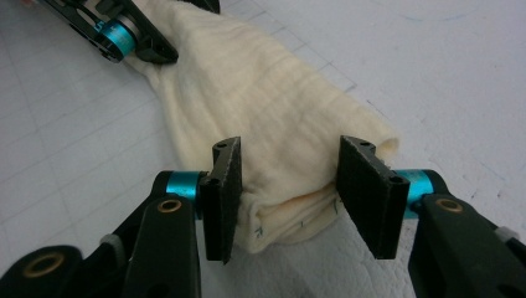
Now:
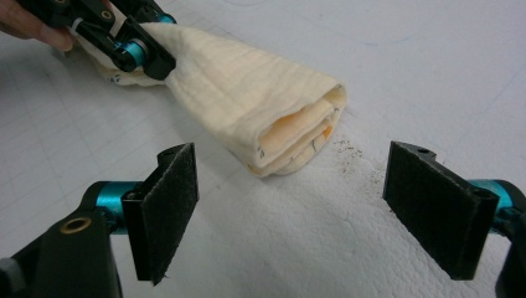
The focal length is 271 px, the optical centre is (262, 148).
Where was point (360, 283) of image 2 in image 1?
out of view
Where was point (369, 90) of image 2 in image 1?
[406, 81]
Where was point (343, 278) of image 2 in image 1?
out of view
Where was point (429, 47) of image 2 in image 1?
[490, 31]
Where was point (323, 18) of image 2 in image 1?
out of view
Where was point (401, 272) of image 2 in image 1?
out of view
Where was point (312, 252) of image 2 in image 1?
out of view
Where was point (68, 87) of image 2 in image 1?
[19, 35]
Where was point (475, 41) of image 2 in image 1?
out of view
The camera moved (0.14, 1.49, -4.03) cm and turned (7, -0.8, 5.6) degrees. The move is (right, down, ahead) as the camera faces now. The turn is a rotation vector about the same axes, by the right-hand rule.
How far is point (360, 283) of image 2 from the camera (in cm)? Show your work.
In image 1: out of view, so can't triangulate
Depth ≈ 11.6 cm
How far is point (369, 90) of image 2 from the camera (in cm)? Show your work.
In image 1: (406, 81)
Lens distortion: small
Without the rotation = (406, 81) rotated by (-7, 0.8, -5.6) degrees = (402, 101)
Shift in x = 402 − 369 = 33 px
Pixels from centre = 402 − 262 = 140 px
Depth = (focal length × move right − pixels from centre × move ahead) ÷ shift = (271 × 0.14 − 140 × (-4.03)) ÷ 33 = (37.94 − (-564.2)) ÷ 33 = 602.14 ÷ 33 = 18.2 cm
